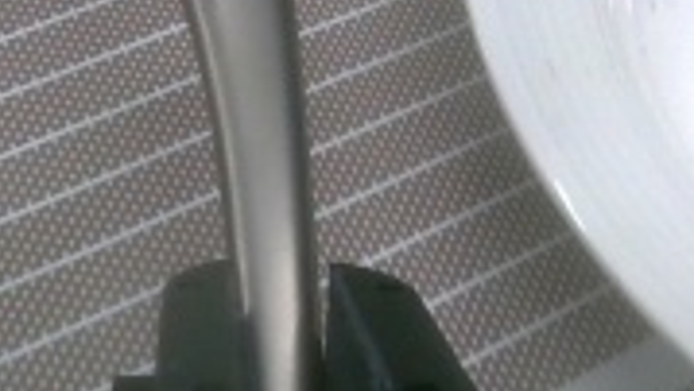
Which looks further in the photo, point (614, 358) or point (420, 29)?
point (420, 29)

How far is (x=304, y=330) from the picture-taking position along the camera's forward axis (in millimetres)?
96

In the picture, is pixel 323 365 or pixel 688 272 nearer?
pixel 323 365

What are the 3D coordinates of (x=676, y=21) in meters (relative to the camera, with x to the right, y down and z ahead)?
(0.067, -0.036, 0.193)

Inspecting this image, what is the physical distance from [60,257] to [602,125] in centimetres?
9.7

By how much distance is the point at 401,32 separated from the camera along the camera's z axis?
18.7 centimetres

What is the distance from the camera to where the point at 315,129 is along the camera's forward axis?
17.2 centimetres

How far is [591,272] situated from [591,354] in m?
0.017

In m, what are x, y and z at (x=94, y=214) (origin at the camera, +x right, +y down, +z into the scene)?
(-0.047, 0.003, 0.154)

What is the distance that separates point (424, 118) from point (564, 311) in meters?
0.047

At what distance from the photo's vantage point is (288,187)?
0.103 metres

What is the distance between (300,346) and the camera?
0.095m

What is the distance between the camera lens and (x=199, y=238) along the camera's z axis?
0.157 m

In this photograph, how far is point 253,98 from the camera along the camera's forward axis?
0.109 meters

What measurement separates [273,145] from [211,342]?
1.19 inches

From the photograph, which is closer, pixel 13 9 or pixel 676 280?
pixel 676 280

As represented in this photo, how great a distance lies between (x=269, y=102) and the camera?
0.109 meters
